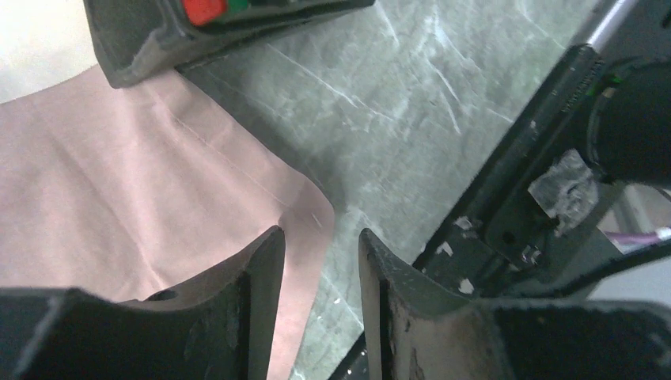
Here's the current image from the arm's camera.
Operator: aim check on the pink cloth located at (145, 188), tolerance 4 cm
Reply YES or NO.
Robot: NO.
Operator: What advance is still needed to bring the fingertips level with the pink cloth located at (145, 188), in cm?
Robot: 1.1 cm.
